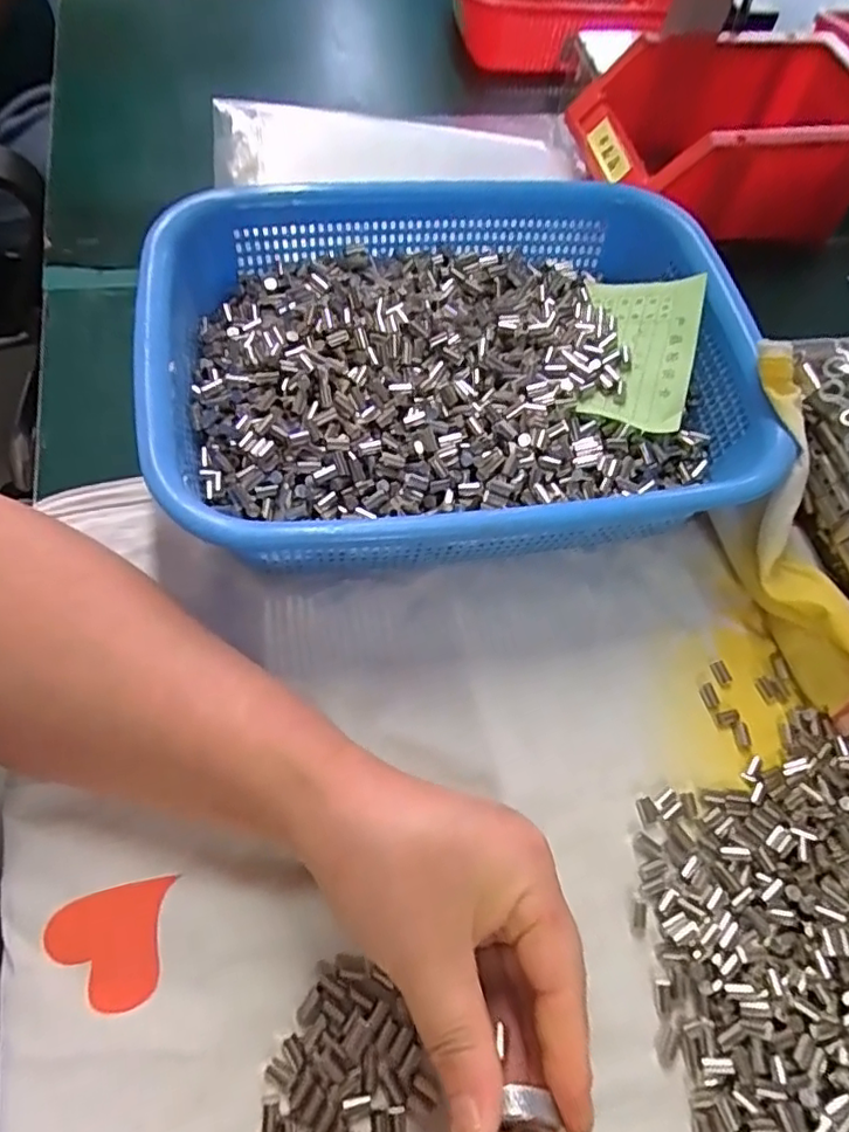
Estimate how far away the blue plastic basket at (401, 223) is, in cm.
34.0
